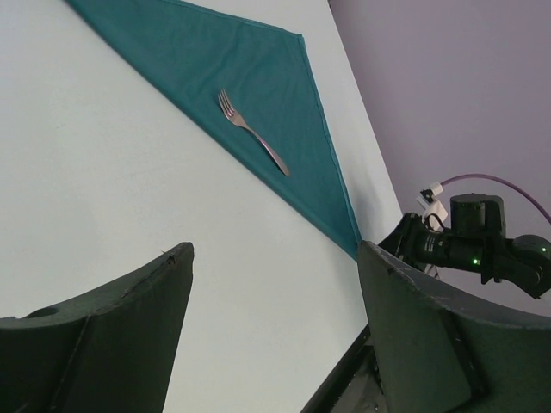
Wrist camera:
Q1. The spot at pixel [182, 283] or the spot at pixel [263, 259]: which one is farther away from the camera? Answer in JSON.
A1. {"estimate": "spot at pixel [263, 259]"}

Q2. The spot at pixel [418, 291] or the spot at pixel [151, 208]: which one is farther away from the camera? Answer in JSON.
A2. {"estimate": "spot at pixel [151, 208]"}

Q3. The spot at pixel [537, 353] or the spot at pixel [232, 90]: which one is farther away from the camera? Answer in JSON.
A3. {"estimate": "spot at pixel [232, 90]"}

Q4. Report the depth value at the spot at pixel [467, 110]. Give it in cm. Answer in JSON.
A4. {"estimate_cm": 73.4}

